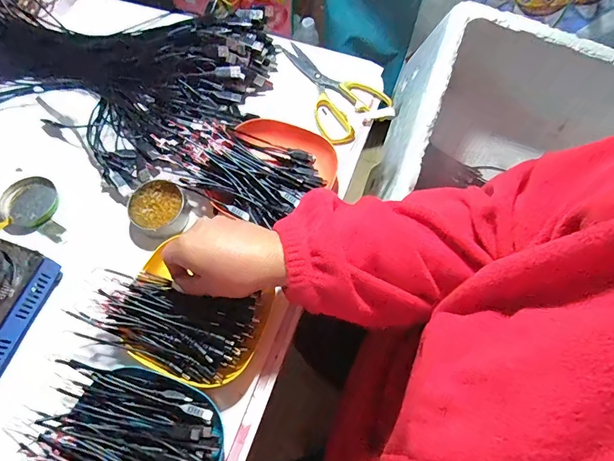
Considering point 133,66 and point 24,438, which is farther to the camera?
point 133,66

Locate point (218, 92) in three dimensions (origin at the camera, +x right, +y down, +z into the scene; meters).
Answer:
(-0.113, -0.175, 0.489)

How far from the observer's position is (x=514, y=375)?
8.69 inches

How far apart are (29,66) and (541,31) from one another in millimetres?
729

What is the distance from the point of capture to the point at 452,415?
0.815 feet

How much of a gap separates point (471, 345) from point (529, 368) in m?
0.050

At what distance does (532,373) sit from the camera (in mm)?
213

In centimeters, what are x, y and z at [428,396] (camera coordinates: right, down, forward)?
(8.3, 11.4, 27.6)

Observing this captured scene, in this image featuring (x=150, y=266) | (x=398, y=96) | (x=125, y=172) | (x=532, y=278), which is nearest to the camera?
(x=532, y=278)

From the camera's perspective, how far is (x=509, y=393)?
22.0 cm

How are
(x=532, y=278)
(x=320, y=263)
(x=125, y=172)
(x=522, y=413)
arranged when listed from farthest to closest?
1. (x=125, y=172)
2. (x=320, y=263)
3. (x=532, y=278)
4. (x=522, y=413)

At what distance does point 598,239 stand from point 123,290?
37.3cm

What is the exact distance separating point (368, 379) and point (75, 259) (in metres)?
0.362

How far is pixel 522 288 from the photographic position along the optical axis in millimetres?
258

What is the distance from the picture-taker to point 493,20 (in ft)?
1.837

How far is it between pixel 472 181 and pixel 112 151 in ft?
1.912

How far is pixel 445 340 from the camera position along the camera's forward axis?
0.950ft

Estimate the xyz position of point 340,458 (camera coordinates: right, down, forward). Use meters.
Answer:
(0.037, 0.253, 0.441)

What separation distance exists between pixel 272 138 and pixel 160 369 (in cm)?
28.4

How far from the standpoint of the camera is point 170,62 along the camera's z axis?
1.616ft

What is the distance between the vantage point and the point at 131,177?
0.461 metres

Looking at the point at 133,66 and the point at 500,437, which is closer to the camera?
the point at 500,437

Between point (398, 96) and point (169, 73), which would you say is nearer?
point (169, 73)
